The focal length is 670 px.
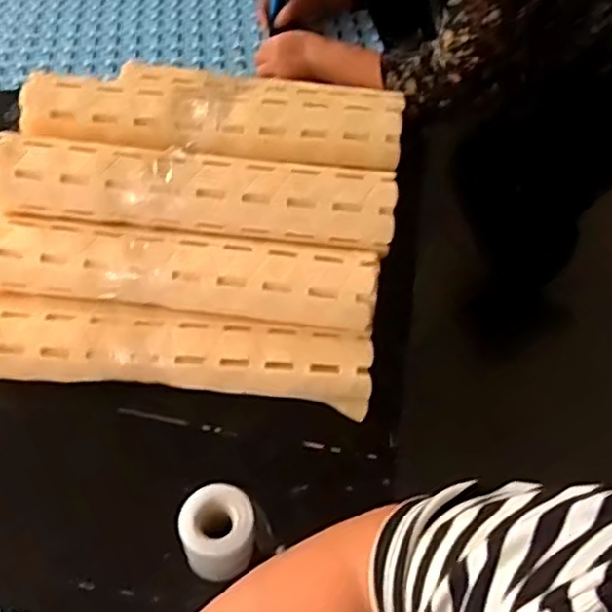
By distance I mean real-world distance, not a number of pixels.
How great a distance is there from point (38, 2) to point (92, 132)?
722 millimetres

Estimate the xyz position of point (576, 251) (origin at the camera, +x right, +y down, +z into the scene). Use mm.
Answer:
(662, -133, 1623)

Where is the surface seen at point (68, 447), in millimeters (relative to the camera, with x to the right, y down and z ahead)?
(-236, 141, 668)

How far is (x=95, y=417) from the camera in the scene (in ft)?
2.260

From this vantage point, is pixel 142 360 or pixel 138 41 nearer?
pixel 142 360

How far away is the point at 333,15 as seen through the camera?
1230 millimetres

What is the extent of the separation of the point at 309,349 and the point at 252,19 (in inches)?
32.45

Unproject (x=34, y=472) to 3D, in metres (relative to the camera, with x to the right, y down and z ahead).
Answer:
(-0.261, 0.160, 0.648)

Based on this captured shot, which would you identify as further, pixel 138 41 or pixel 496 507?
pixel 138 41

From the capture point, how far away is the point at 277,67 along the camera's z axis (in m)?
1.076

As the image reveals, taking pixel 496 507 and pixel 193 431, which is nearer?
pixel 496 507

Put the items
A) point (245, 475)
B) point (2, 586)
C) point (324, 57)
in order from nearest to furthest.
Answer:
1. point (2, 586)
2. point (245, 475)
3. point (324, 57)

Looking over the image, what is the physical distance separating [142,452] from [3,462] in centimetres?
13.2

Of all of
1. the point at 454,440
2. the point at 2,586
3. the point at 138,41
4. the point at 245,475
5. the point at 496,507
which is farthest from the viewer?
the point at 454,440

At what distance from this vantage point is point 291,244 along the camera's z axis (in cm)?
65.4

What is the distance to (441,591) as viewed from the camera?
307mm

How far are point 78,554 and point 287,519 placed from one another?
0.618 ft

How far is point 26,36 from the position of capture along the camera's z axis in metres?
1.163

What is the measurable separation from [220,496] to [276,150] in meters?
0.358

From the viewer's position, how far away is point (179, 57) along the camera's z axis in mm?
1151

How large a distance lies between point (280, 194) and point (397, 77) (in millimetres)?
472

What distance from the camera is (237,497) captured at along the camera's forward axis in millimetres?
565

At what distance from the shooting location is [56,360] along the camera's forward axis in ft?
2.184
